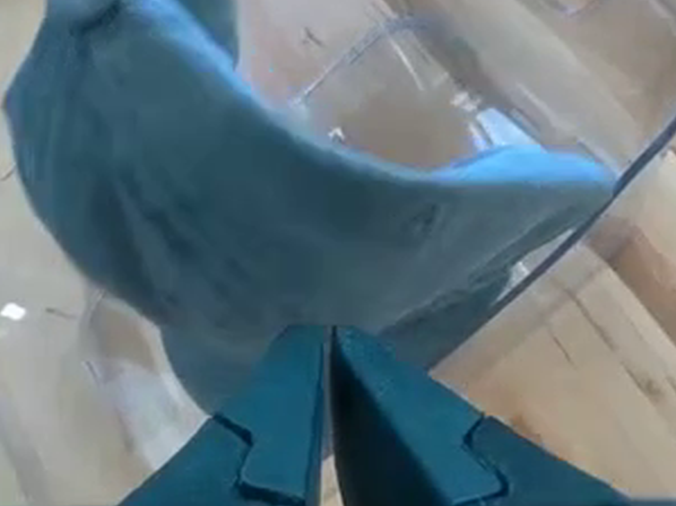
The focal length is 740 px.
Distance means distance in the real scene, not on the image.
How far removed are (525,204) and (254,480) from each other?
95 mm

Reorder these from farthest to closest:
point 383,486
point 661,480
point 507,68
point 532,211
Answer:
point 507,68 > point 661,480 > point 532,211 > point 383,486

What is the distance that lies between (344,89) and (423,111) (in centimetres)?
4.1

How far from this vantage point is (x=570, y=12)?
1.027ft

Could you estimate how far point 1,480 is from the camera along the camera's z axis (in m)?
0.347

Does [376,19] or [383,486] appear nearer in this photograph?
[383,486]

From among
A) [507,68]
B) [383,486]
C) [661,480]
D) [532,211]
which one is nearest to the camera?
[383,486]

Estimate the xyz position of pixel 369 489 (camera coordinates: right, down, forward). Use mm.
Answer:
(3, 27, 85)

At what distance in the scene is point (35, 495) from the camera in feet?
1.109

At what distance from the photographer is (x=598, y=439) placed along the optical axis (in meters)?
0.265

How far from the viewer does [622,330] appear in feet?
0.892

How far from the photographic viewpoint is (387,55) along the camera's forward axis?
338 mm

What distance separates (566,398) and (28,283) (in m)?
0.270

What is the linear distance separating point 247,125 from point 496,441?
0.223 ft

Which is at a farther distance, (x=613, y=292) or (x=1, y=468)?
(x=1, y=468)

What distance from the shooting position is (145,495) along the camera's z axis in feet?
0.195

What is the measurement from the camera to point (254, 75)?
361 mm

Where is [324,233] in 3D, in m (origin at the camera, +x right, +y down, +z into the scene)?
(-0.003, -0.003, 0.127)

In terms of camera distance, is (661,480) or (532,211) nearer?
(532,211)

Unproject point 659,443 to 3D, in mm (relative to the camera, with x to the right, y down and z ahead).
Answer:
(106, 64, 259)

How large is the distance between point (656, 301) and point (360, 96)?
15.0 cm

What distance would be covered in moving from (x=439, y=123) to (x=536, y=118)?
4.0cm

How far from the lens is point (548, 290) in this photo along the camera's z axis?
285 mm
